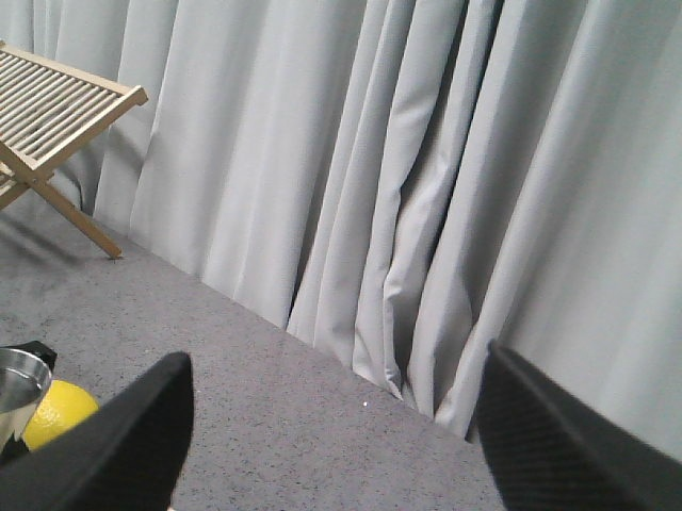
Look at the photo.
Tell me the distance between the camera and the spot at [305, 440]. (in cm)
54.2 cm

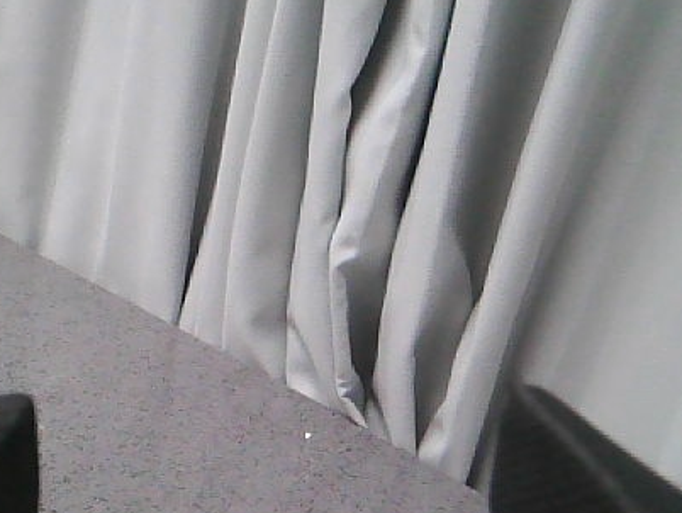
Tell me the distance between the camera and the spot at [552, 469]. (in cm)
9.9 cm

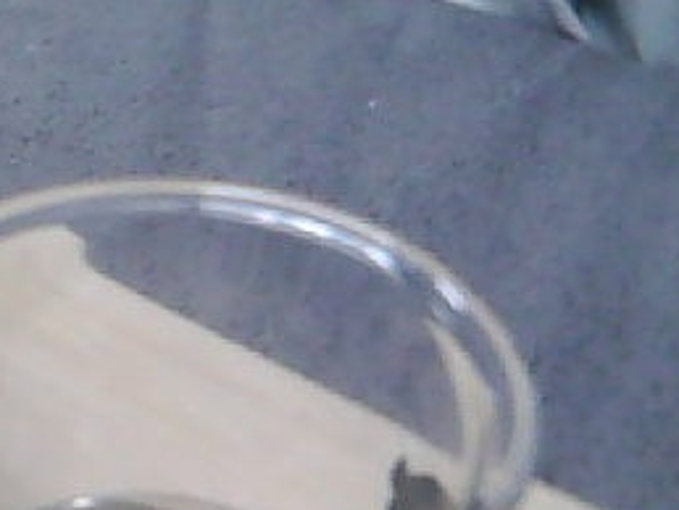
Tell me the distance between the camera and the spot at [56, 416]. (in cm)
12.9 cm

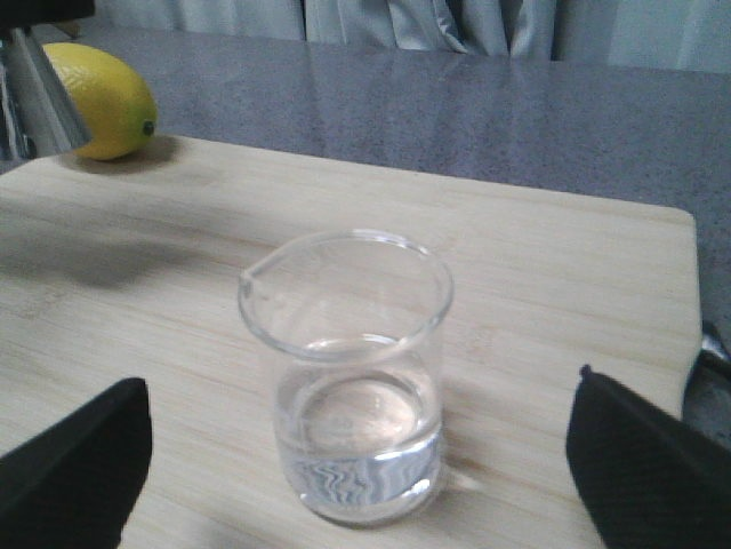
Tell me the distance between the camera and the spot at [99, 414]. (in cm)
9.4 cm

